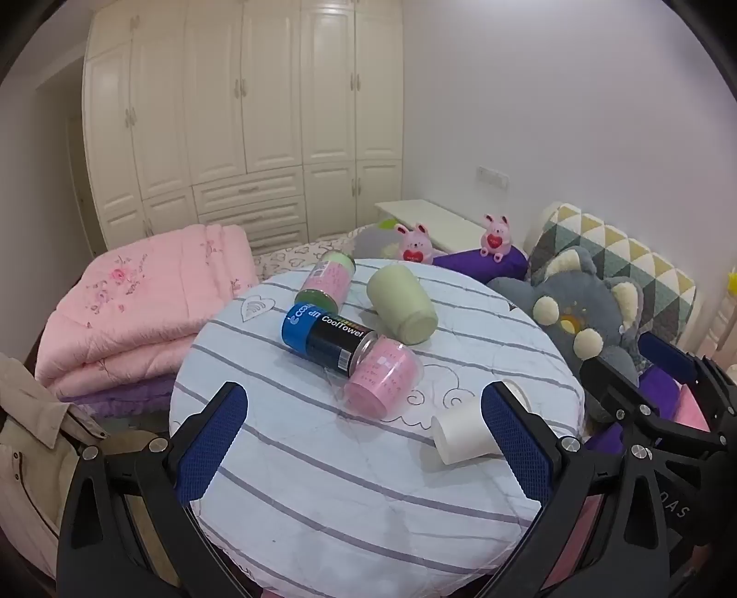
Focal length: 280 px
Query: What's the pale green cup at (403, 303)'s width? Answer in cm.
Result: Roughly 7.4cm.
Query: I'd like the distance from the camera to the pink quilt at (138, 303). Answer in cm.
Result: Roughly 71.5cm.
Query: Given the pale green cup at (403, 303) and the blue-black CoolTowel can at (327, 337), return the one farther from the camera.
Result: The pale green cup.
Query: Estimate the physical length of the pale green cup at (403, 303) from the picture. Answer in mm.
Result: Roughly 121mm.
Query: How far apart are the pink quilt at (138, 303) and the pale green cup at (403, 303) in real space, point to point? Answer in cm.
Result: Roughly 85.6cm.
